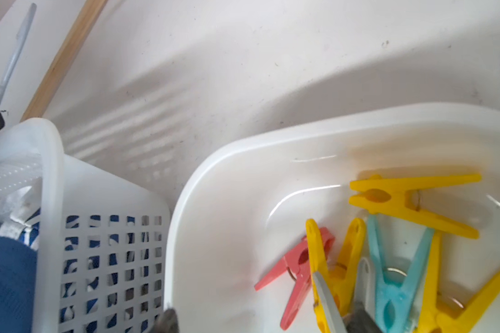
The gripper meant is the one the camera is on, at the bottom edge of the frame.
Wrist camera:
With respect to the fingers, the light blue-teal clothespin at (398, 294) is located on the right.
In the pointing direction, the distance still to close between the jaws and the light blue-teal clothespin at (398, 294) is 3.5 centimetres.
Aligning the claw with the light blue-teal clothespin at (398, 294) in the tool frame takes 6.1 centimetres right and 2.9 centimetres down.
